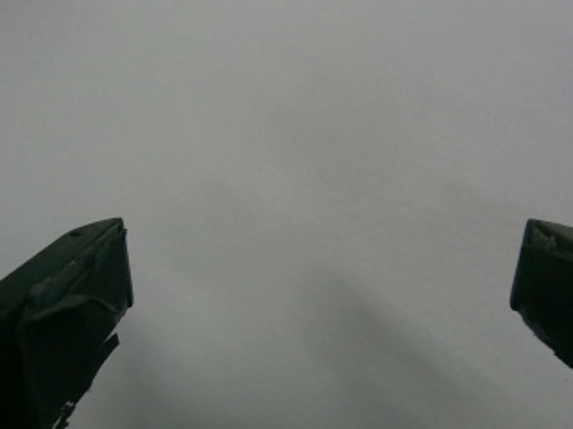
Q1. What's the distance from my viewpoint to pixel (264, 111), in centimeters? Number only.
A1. 18.8

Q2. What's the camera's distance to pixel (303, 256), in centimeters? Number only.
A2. 16.1

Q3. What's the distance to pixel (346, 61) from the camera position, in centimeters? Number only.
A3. 19.7

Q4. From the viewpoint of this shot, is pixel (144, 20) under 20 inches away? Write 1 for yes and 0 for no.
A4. 1

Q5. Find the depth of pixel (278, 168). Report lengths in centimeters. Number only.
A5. 17.6

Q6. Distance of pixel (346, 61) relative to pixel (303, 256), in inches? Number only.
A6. 4.1

